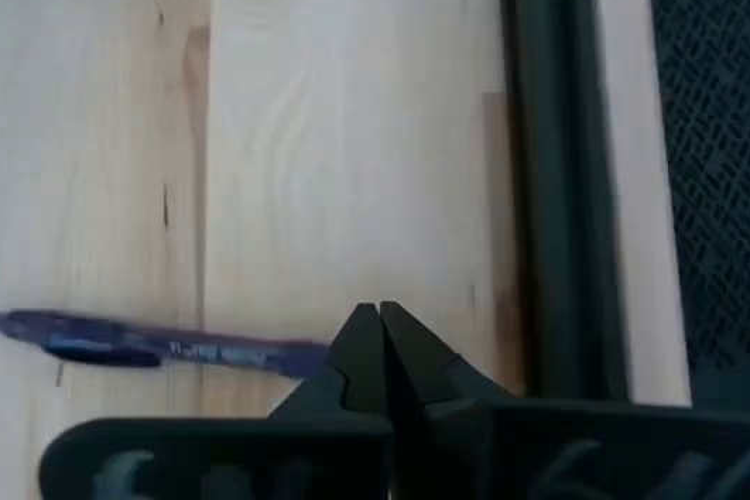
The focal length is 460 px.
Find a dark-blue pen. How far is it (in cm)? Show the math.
Location: (144, 346)
Opposite edges: (144, 366), (149, 325)
Size in pixels = sqrt((149 - 144)**2 + (366 - 325)**2) = 41 px
Actual size ~ 1.2 cm
Depth = focal length * actual size / size in pixels = 460 * 1.2 / 41 = 13.5 cm
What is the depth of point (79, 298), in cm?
14.4
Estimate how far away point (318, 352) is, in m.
0.133
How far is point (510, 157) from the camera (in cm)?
14.0
